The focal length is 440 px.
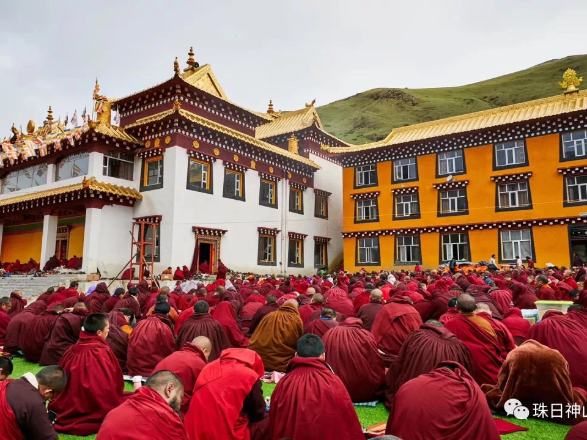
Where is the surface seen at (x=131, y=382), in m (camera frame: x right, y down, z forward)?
(-2.54, 2.55, 6.82)

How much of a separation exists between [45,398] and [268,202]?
21.3 meters

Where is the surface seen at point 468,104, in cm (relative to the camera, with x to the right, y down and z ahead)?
(3153, -2083, 7931)

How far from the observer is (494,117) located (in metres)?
24.3

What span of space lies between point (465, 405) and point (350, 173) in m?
25.4

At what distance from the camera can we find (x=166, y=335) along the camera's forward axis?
686cm

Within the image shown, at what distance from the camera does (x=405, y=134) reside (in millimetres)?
27493

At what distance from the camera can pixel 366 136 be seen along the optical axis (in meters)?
70.5

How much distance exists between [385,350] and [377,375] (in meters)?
1.26

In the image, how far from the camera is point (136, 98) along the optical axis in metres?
22.7

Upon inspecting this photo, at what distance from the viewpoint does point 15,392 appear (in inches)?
132

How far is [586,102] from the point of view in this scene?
21.5m

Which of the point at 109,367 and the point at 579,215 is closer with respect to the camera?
the point at 109,367

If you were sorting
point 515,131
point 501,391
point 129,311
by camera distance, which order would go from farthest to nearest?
point 515,131, point 129,311, point 501,391

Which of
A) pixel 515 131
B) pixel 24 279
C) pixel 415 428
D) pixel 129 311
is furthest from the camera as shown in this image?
pixel 515 131

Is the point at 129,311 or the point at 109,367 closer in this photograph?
the point at 109,367

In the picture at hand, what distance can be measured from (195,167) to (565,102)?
18.8 metres

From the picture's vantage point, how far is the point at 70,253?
22792mm

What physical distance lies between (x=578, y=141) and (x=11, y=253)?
1243 inches

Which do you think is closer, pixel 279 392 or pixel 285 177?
pixel 279 392

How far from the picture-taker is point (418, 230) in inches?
986

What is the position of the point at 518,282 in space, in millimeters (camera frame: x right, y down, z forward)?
(5558, 1546, 10845)

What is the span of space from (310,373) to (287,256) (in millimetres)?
21733
